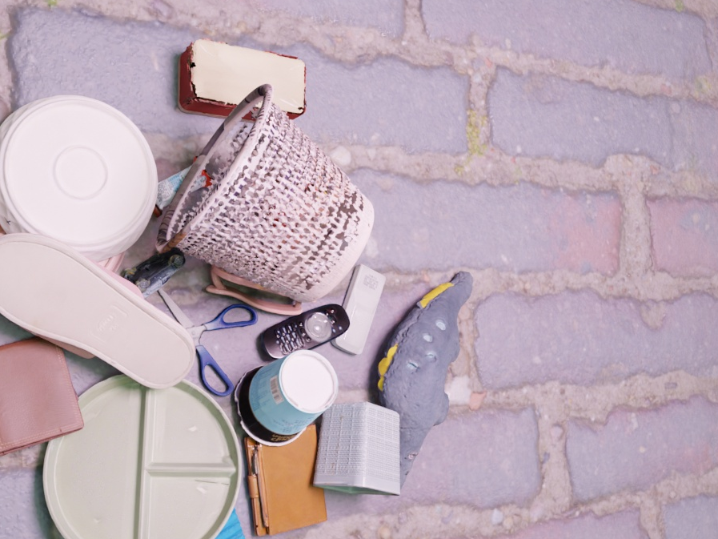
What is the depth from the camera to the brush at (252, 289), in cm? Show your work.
Opposite edges: (209, 275), (301, 312)
Real size across the line of sight ≈ 13.1 cm
Size in the image = √((301 - 209)² + (312 - 275)²) = 99 px
Focal length ≈ 730 px
Distance from the camera = focal length · real size / size in the image = 730 · 13.1 / 99 = 96.6 cm
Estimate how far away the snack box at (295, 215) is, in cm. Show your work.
Opposite edges: (291, 185), (291, 253)
Real size across the line of sight ≈ 9.1 cm
Size in the image = 253 - 185 = 68 px
Distance from the camera = focal length · real size / size in the image = 730 · 9.1 / 68 = 97.7 cm
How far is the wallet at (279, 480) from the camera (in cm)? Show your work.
Opposite edges: (247, 436), (260, 536)
Real size across the line of sight ≈ 13.3 cm
Size in the image = √((260 - 247)² + (536 - 436)²) = 101 px
Distance from the camera = focal length · real size / size in the image = 730 · 13.3 / 101 = 96.1 cm
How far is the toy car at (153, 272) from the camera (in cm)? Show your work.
Opposite edges: (129, 281), (182, 253)
Real size across the line of sight ≈ 7.6 cm
Size in the image = √((182 - 129)² + (281 - 253)²) = 60 px
Distance from the camera = focal length · real size / size in the image = 730 · 7.6 / 60 = 92.5 cm
